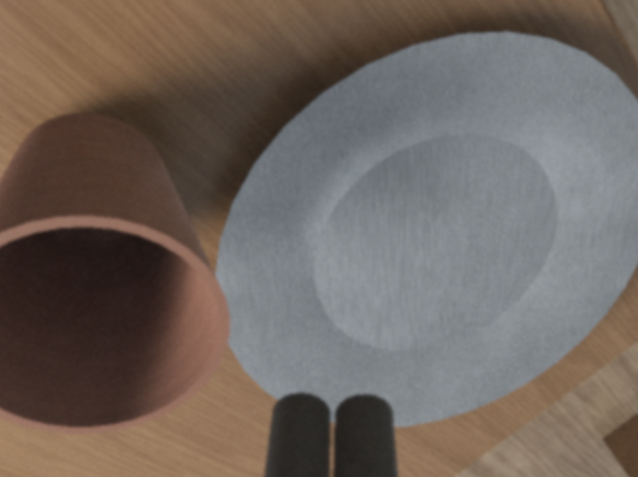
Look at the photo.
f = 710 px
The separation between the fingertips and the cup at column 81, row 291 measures 14 cm.
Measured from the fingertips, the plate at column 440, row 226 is 18 cm away.
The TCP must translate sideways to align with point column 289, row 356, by 2 cm left.
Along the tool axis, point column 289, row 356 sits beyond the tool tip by 15 cm.
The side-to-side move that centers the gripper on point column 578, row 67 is 9 cm right.
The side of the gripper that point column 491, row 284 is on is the right.
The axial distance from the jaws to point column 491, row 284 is 18 cm.
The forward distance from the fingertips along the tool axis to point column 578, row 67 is 17 cm.
